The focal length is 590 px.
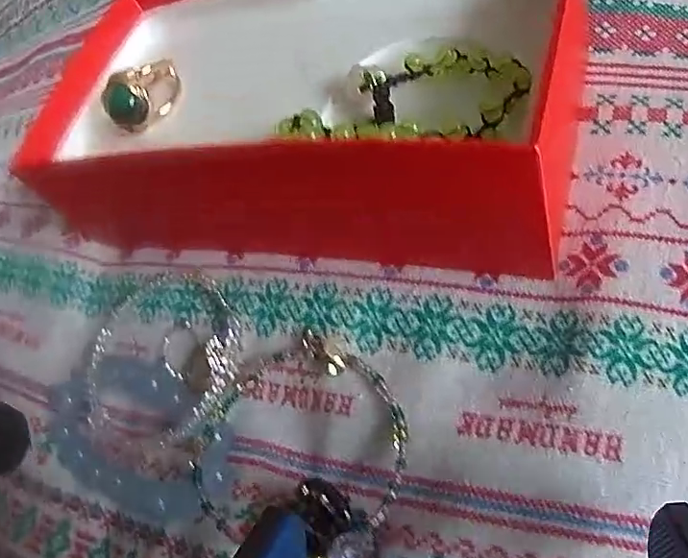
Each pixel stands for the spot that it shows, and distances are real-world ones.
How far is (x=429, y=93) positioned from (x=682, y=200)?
0.078 m

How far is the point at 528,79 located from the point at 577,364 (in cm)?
7.4

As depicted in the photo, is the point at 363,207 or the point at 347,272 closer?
the point at 363,207

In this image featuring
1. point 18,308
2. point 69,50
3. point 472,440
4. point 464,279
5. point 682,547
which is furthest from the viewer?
point 69,50

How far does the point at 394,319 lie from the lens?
0.167 meters

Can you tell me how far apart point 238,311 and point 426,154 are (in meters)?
0.093

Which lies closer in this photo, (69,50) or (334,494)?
(334,494)

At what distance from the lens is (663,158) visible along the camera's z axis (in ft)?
0.513

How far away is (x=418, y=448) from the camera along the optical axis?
0.486 feet

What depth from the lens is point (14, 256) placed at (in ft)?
0.776

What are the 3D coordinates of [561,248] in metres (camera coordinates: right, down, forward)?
(0.060, -0.009, 0.158)

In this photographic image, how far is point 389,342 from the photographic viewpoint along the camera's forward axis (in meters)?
0.164

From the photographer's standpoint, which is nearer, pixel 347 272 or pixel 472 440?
pixel 472 440

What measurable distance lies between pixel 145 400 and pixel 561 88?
15.9cm

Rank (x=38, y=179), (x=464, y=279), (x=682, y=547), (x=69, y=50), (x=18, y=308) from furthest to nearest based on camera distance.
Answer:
(x=69, y=50)
(x=18, y=308)
(x=38, y=179)
(x=464, y=279)
(x=682, y=547)

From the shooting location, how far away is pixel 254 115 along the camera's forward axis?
0.586ft

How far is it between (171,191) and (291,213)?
0.040 m

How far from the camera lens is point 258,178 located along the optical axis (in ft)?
0.496

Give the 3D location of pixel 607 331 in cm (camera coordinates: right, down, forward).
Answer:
(6.7, 1.3, 13.9)

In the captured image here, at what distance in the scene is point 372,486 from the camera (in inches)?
5.88

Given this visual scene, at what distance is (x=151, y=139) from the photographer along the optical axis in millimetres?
193

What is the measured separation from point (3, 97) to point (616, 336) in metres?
0.368

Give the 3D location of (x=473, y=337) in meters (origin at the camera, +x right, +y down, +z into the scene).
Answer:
(0.034, 0.016, 0.155)
